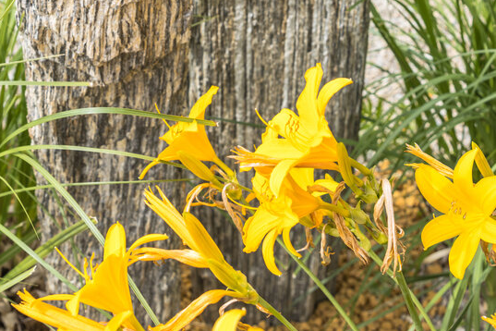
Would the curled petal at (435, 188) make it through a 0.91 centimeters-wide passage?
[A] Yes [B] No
[B]
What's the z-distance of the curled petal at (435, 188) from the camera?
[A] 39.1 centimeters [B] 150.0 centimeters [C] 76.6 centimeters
[C]
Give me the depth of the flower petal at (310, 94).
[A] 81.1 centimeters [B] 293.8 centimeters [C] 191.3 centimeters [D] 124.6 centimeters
[A]
